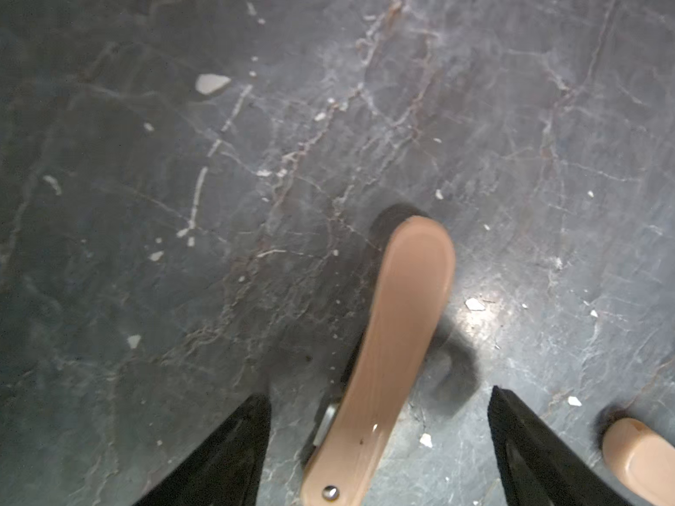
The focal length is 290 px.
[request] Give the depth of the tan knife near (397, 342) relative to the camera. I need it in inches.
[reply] 3.4 inches
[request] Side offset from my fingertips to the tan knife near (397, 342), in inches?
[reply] Right: 0.2 inches
